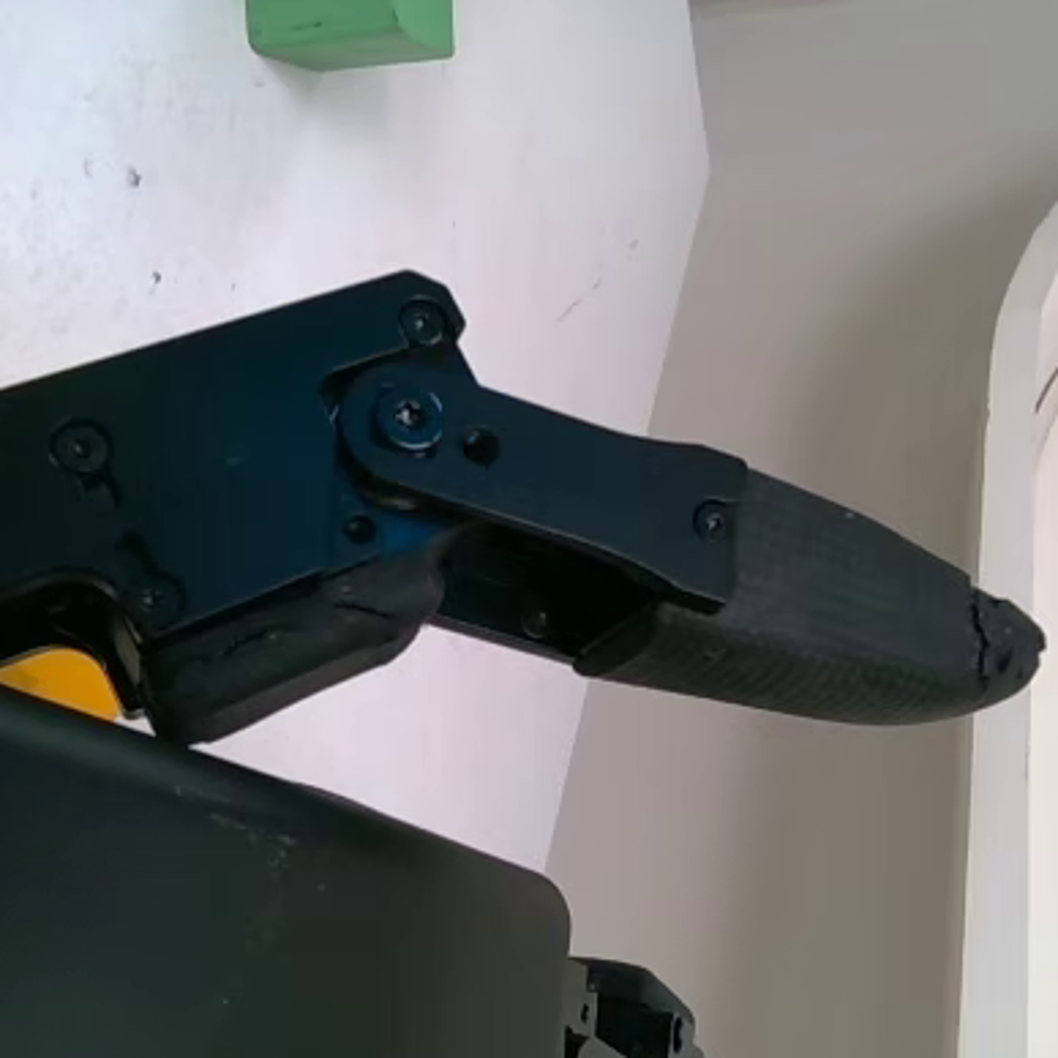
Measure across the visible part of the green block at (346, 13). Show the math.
Physical size ≈ 5.8 cm
Edges: (249, 13), (451, 13)
Size in pixels = 451 - 249 = 202 px
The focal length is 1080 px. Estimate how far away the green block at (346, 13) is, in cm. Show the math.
Depth = focal length * physical size / size in pixels = 1080 * 5.8 / 202 = 31.0 cm
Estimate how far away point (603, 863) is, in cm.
71.1
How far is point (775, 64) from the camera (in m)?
0.86
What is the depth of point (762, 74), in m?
0.86
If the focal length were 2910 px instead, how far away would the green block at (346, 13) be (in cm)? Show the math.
Depth = focal length * physical size / size in pixels = 2910 * 5.8 / 202 = 83.6 cm
